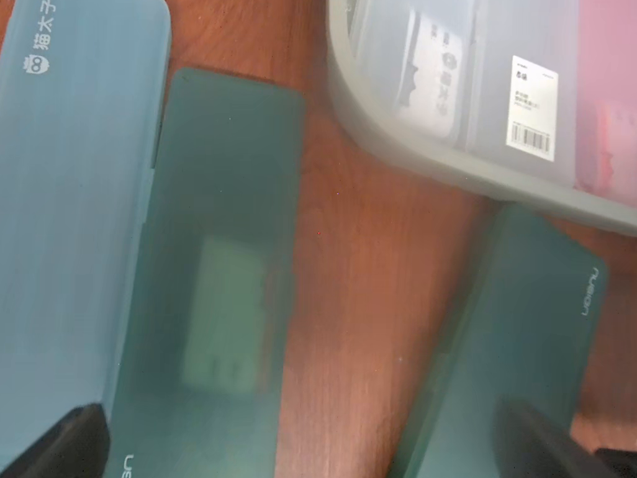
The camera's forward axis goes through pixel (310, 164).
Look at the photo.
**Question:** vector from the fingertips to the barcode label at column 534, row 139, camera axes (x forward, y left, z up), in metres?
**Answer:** (0.144, -0.132, 0.072)

